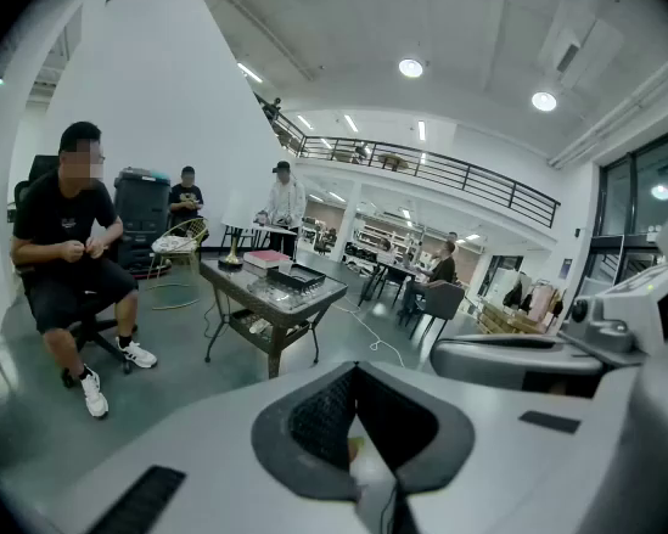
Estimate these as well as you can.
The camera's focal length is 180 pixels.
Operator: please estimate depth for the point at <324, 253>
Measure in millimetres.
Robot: About 5317 millimetres.
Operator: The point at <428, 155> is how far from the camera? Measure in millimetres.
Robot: About 4002 millimetres.
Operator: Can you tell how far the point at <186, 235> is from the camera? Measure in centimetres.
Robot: About 203.6 centimetres.
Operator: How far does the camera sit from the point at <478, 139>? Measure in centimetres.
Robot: About 342.4 centimetres.
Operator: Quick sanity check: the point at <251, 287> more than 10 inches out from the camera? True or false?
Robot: True.
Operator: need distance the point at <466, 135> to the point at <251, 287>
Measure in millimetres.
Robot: About 5922 millimetres.
